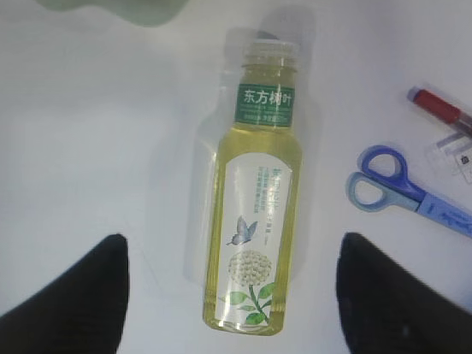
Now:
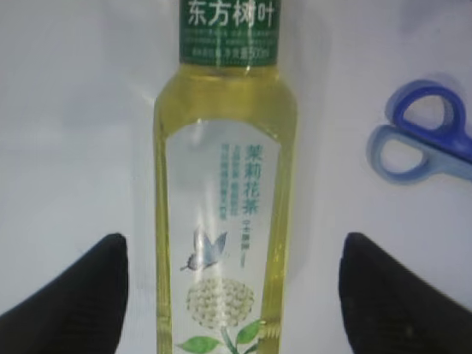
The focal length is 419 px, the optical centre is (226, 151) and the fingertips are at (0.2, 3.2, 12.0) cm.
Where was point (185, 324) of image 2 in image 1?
[226, 282]
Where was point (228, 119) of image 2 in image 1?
[262, 153]
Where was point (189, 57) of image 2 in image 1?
[241, 119]
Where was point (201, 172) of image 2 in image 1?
[245, 182]
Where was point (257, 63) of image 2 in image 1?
[280, 125]
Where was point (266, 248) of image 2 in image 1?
[280, 233]
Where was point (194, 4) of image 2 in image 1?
[248, 92]
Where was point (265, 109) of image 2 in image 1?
[284, 149]
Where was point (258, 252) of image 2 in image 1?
[275, 236]
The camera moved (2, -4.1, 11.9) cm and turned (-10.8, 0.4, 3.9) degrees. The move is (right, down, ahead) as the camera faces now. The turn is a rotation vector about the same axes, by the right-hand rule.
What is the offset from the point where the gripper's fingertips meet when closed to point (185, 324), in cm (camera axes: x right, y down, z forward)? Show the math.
Same point in image 1: (226, 282)
Lens distortion: small
Corrected for the turn = (226, 282) rotated by (10.8, -0.4, -3.9) degrees = (229, 199)
Parallax in y = 199 - 324 = -125 px
Pixels from centre = 199 - 151 = 48 px
Depth = (focal length * move down - pixels from centre * move ahead) / parallax = (419 * (-4.1) - 48 * 11.9) / (-125) = (-1717.9 - 571.2) / (-125) = -2289.1 / (-125) = 18.3 cm
Right of the camera = (x - centre x) * depth / focal length = (185 - 226) * 18.3 / 419 = -1.8 cm
Down from the camera = (y - centre y) * depth / focal length = (324 - 151) * 18.3 / 419 = 7.6 cm
From the fingertips = (right, down, depth) - fingertips = (-1.8, 7.6, 18.3) - (0.2, 3.2, 12.0) = (-2.0, 4.4, 6.3) cm
Would closing now pinch that exact spot? no
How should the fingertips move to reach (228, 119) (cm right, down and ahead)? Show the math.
Same point in image 1: (262, 153)
Lens distortion: small
Corrected for the turn = (262, 153) rotated by (10.8, -0.4, -3.9) degrees = (257, 71)
Parallax in y = 71 - 119 = -48 px
Pixels from centre = 71 - 151 = -80 px
Depth = (focal length * move down - pixels from centre * move ahead) / parallax = (419 * (-4.1) - (-80) * 11.9) / (-48) = (-1717.9 - (-952)) / (-48) = -765.9 / (-48) = 16.0 cm
Right of the camera = (x - centre x) * depth / focal length = (228 - 226) * 16.0 / 419 = 0.1 cm
Down from the camera = (y - centre y) * depth / focal length = (119 - 151) * 16.0 / 419 = -1.2 cm
From the fingertips = (right, down, depth) - fingertips = (0.1, -1.2, 16.0) - (0.2, 3.2, 12.0) = (-0.1, -4.4, 4.0) cm
Would closing now pinch that exact spot? no
